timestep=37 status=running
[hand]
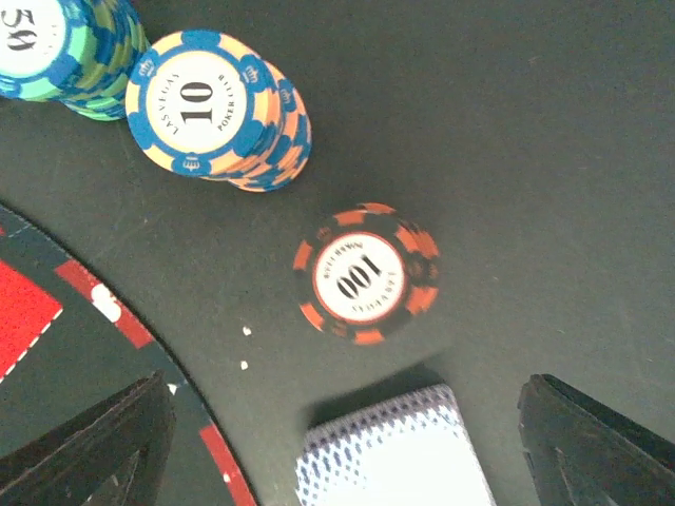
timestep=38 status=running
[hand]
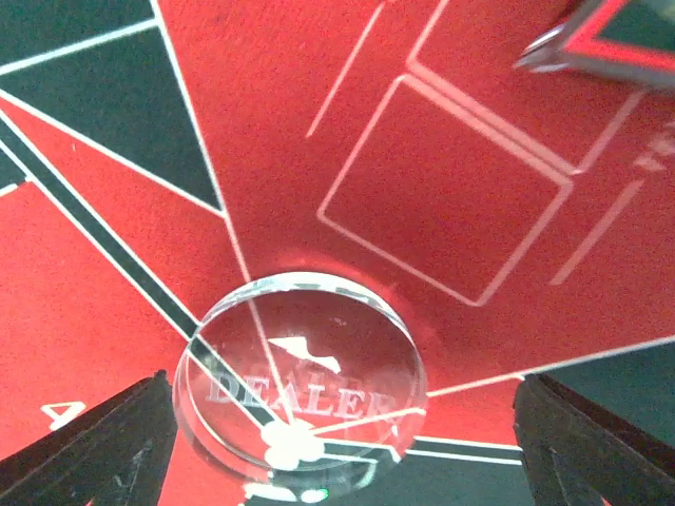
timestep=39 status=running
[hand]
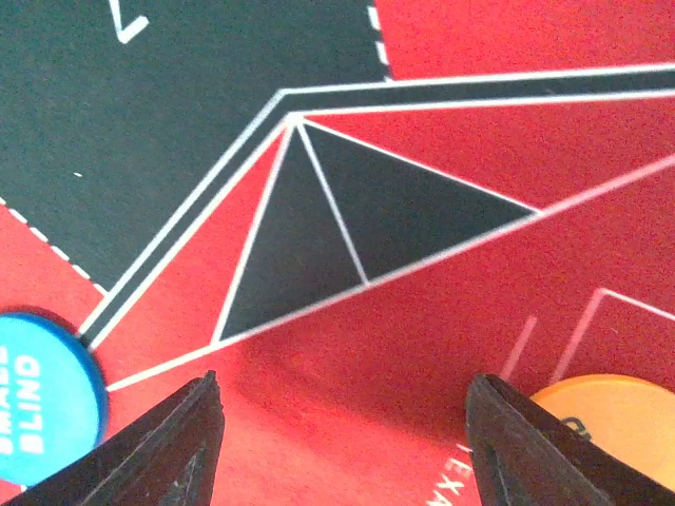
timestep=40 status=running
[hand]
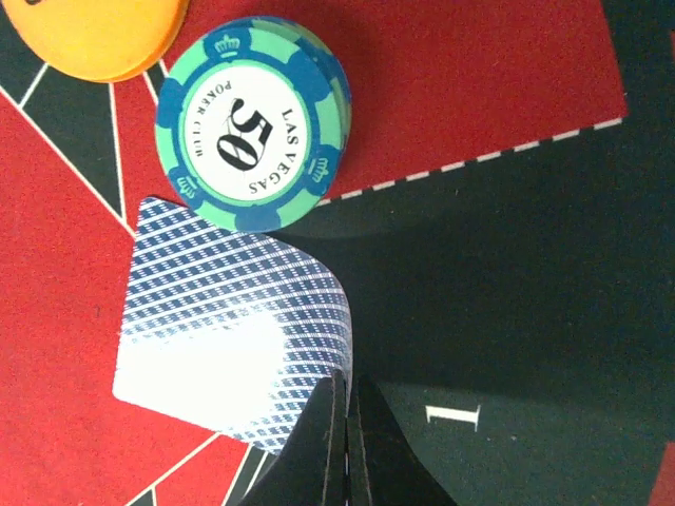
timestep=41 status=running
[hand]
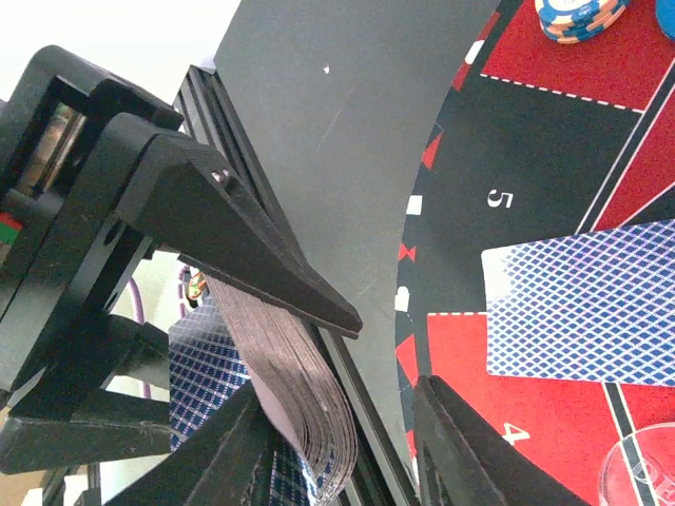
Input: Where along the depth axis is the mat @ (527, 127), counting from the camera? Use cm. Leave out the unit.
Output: 20.8
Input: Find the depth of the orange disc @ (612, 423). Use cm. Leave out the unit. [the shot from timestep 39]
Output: 8.9
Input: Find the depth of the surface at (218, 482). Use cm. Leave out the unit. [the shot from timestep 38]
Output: 11.8
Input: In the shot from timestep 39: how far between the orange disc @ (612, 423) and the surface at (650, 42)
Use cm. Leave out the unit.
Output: 8.0
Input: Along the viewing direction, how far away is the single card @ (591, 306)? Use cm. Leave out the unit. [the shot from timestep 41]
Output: 17.4
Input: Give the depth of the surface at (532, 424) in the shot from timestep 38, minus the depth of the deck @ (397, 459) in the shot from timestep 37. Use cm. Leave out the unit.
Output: -6.2
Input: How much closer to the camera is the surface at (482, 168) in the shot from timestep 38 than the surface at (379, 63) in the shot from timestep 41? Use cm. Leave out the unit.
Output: 21.0
